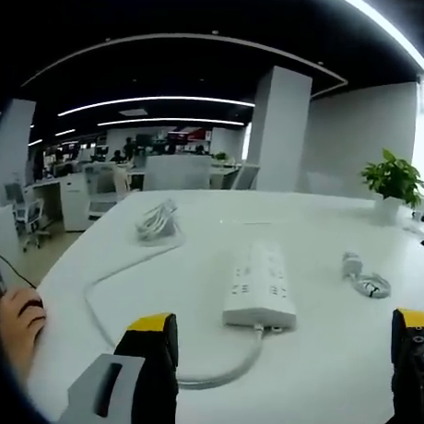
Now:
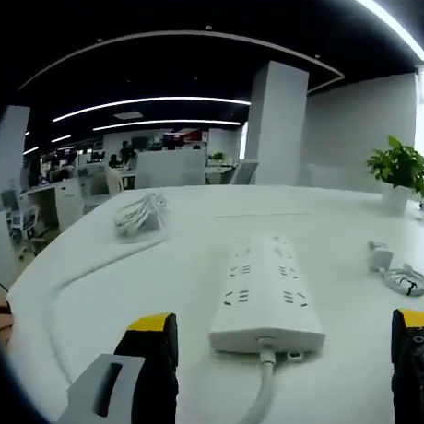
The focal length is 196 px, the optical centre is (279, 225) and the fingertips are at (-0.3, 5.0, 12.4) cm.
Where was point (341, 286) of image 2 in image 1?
[317, 285]
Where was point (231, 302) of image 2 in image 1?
[237, 292]
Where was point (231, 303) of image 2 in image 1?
[237, 293]
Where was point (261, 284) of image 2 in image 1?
[256, 280]
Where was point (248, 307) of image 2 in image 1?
[247, 295]
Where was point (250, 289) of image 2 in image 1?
[249, 284]
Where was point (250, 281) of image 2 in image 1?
[249, 278]
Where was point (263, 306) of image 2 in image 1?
[257, 295]
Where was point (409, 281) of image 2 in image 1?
[373, 286]
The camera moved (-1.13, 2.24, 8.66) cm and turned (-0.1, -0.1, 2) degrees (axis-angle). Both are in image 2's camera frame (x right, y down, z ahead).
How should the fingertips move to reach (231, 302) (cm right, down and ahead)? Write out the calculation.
In image 1: (237, 292)
Lens distortion: small
With the camera's turn undone = (237, 292) rotated by (0.1, 0.1, -2) degrees = (240, 293)
Disparity in x = 240 - 231 = 9 px, too small to triangulate
Depth by eye ≈ 15.5 cm
Right of the camera ≈ -4.1 cm
Down from the camera ≈ 6.6 cm
From the fingertips = (right, down, depth) - fingertips = (-4.1, 6.6, 15.5) - (-0.3, 5.0, 12.4) = (-3.8, 1.6, 3.1) cm
Would the fingertips close on that exact spot? no
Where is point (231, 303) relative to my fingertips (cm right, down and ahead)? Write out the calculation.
In image 1: (237, 293)
Lens distortion: small
With the camera's turn undone = (237, 293) rotated by (0.1, 0.1, -2) degrees = (240, 294)
Disparity in x = 240 - 231 = 9 px, too small to triangulate
Depth by eye ≈ 15.5 cm
Right of the camera ≈ -4.1 cm
Down from the camera ≈ 6.7 cm
From the fingertips = (right, down, depth) - fingertips = (-4.1, 6.7, 15.5) - (-0.3, 5.0, 12.4) = (-3.8, 1.7, 3.1) cm
Would the fingertips close on that exact spot? no
